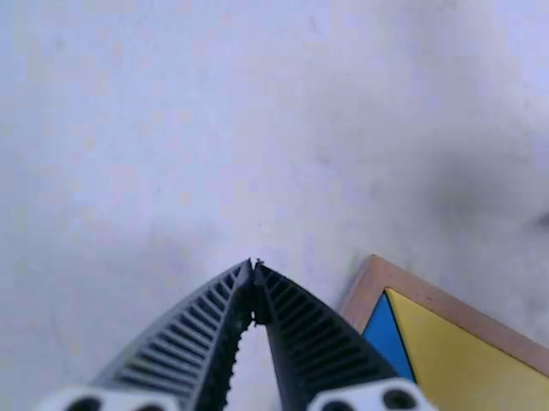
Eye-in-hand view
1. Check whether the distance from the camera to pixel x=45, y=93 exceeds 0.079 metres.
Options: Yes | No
Yes
